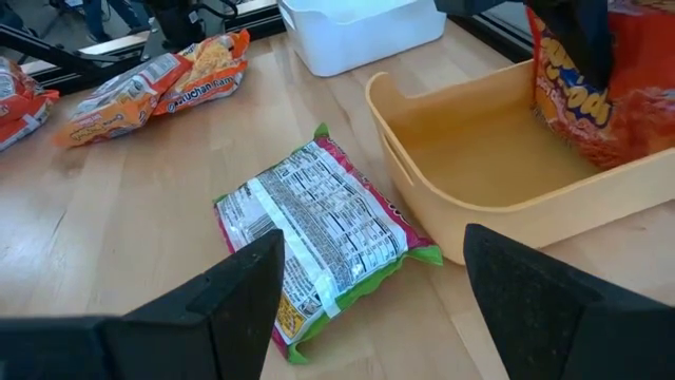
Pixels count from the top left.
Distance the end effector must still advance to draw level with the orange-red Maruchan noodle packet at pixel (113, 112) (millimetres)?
264 millimetres
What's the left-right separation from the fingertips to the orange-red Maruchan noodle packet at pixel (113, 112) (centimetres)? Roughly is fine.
left 24 centimetres
